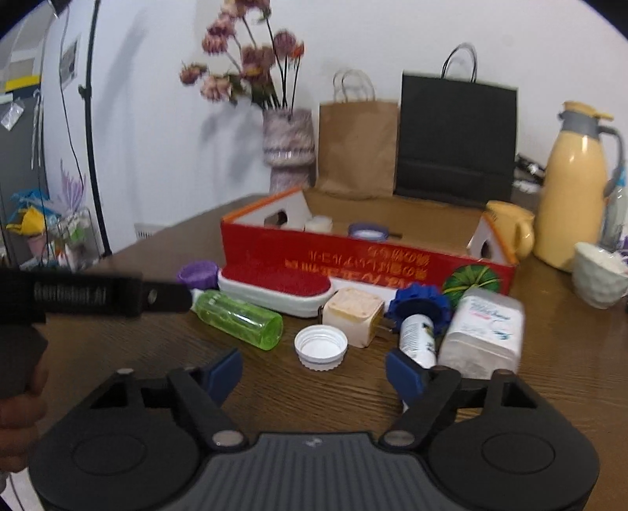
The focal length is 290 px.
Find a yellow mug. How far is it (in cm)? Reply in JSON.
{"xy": [513, 220], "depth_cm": 39.5}
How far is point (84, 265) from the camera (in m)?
1.452
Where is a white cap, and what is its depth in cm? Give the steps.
Position in the image: (319, 344)
Edges: (295, 347), (347, 347)
Apparent size = 347 − 295 = 52 px
Physical size ≈ 4.0 cm
Distance = focal length × physical size / apparent size = 290 × 4.0 / 52 = 22.3 cm
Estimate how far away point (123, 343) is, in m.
0.240
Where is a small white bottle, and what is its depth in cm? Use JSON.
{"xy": [482, 341], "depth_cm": 18.5}
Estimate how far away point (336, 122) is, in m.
0.630
